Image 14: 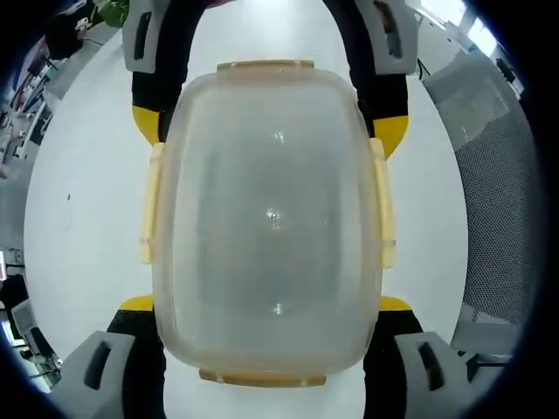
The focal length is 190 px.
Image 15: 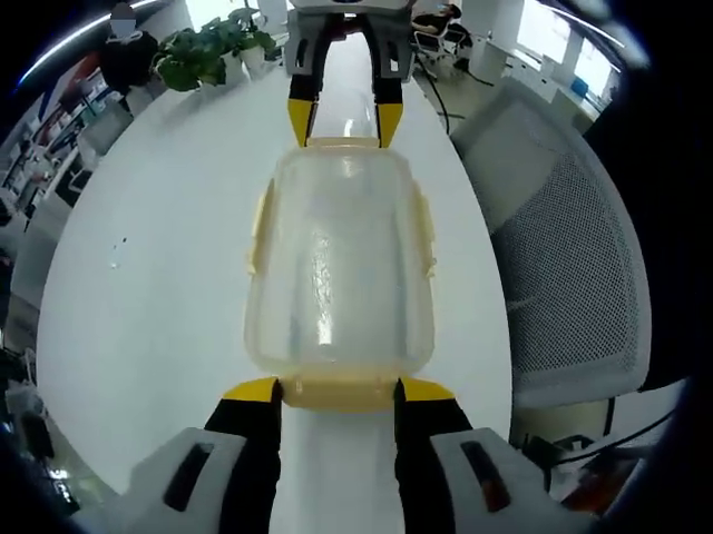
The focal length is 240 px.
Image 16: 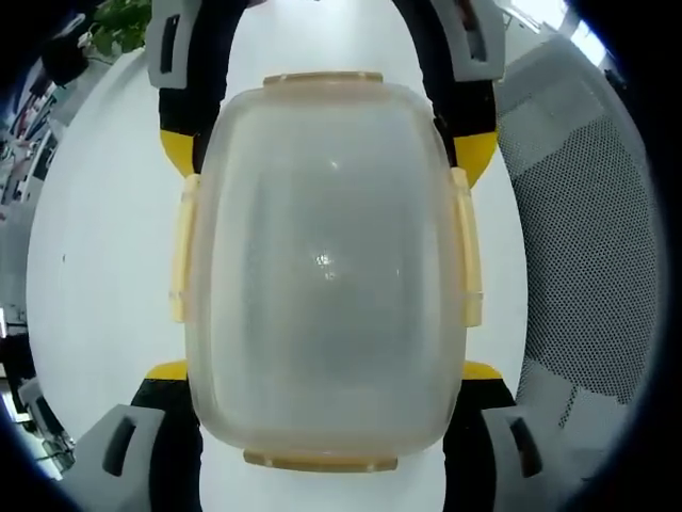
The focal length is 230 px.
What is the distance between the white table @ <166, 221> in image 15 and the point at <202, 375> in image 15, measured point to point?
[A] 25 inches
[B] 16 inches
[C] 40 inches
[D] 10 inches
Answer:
[D]
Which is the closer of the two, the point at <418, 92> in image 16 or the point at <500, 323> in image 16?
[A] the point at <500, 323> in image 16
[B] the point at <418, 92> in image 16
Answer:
[A]
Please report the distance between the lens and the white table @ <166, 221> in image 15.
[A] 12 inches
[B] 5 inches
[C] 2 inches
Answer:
[A]
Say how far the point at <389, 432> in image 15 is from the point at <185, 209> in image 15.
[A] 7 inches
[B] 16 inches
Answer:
[B]
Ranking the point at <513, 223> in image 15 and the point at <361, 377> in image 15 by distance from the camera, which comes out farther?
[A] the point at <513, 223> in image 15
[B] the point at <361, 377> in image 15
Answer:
[A]
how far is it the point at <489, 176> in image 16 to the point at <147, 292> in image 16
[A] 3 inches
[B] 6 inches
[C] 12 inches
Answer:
[C]
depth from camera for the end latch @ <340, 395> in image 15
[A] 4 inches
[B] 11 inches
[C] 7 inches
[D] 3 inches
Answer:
[A]
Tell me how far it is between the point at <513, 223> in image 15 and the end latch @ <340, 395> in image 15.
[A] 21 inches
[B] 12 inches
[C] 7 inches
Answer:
[B]
